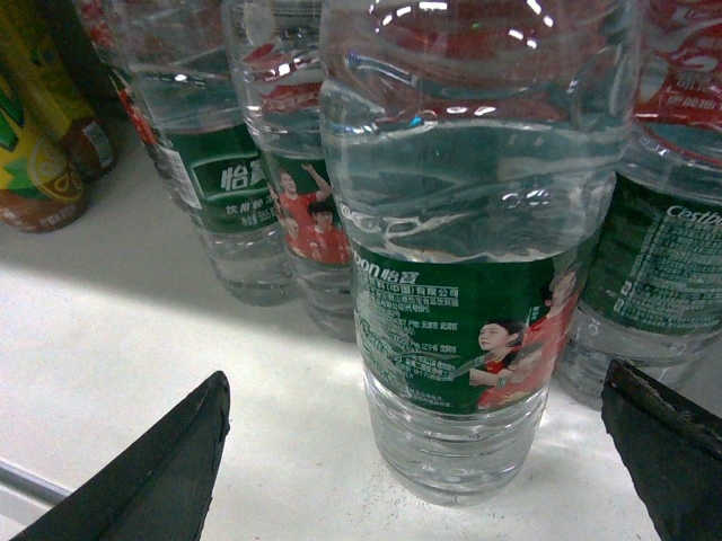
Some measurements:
[request] Sideways adjustment for the dark green label at pixel <656, 278>?
Options: left 8.2 cm | right 8.2 cm
[reply] right 8.2 cm
[request] How far must the end effector move forward until its tips are level with the dark green label at pixel <656, 278>?
Options: 22.0 cm | 46.8 cm | 10.3 cm | 4.8 cm
[reply] 4.8 cm
